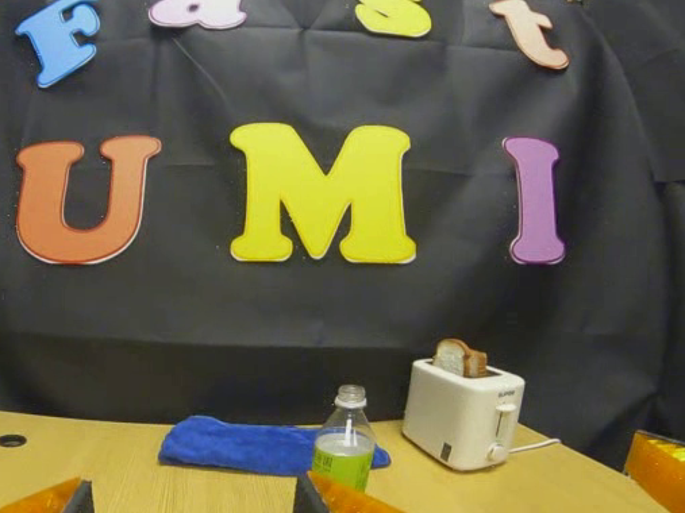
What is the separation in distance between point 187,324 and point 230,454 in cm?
27.3

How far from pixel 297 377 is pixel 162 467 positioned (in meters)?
0.301

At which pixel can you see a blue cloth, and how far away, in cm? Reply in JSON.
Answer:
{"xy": [242, 444], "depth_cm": 57.9}

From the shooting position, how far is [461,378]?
0.601 m

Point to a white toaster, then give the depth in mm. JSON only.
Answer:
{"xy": [461, 416], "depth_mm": 567}

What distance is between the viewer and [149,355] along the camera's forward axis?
681 millimetres

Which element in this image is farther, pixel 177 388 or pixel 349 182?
pixel 349 182

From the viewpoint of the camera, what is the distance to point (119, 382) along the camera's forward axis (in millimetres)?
667

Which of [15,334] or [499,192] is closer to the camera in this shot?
[15,334]

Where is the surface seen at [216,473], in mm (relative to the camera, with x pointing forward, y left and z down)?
(526, 160, 352)

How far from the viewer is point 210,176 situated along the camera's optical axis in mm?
774

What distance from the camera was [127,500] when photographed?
1.320 ft

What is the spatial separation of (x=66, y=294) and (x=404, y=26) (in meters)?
0.992

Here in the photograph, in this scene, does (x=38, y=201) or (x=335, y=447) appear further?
(x=38, y=201)

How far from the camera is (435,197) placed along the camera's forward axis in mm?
833

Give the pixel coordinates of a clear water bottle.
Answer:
[346,446]

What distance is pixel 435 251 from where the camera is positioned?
2.676 ft

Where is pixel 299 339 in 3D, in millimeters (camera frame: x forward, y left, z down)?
(741, 73, 164)

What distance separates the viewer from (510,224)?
83.8 centimetres

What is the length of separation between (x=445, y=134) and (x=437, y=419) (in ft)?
1.998
